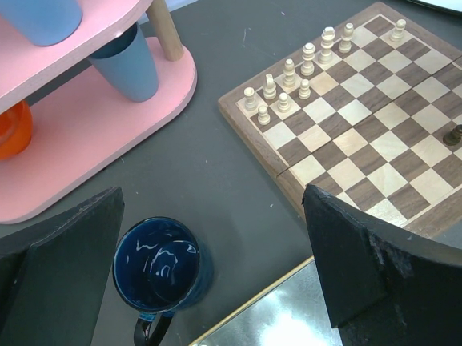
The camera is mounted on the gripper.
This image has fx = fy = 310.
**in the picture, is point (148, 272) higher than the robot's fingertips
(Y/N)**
N

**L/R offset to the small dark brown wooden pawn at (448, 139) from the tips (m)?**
Right 0.261 m

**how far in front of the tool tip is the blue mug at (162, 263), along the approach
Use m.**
About 0.056 m

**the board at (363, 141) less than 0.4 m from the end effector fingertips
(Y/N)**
Y

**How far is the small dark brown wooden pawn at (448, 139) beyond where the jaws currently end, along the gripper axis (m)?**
About 0.154 m

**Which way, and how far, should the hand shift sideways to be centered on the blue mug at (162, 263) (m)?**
Left 0.057 m

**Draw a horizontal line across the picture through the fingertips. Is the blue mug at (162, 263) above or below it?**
Below

